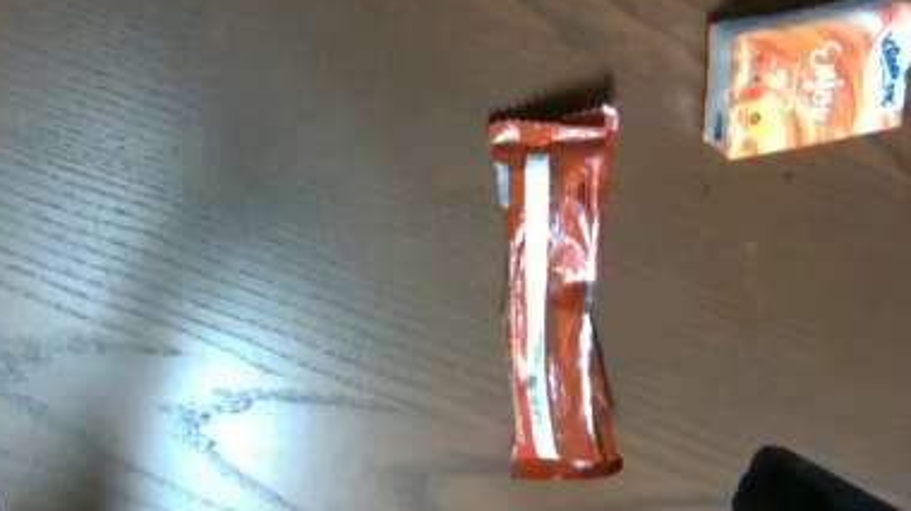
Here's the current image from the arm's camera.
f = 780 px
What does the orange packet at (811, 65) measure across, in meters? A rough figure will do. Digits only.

0.05

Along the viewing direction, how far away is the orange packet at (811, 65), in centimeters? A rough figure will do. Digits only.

30

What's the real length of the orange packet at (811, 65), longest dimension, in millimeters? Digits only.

75

